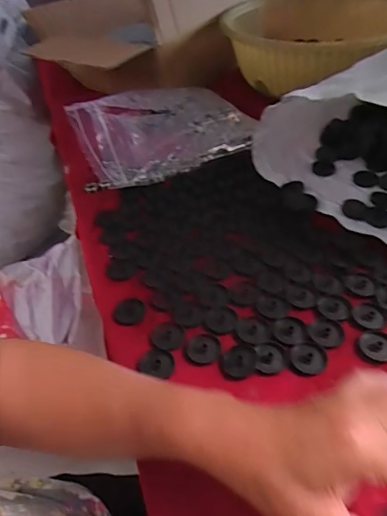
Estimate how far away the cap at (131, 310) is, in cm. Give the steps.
Edges: (112, 311), (145, 311)
Physical span ≈ 3.5 cm
Span in pixels = 145 - 112 = 33 px
Focal length ≈ 410 px
Depth = focal length × physical span / span in pixels = 410 × 3.5 / 33 = 43.5 cm
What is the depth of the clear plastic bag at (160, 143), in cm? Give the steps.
Edges: (85, 157), (254, 119)
Physical span ≈ 28.5 cm
Span in pixels = √((254 - 85)² + (157 - 119)²) = 173 px
Depth = focal length × physical span / span in pixels = 410 × 28.5 / 173 = 67.5 cm
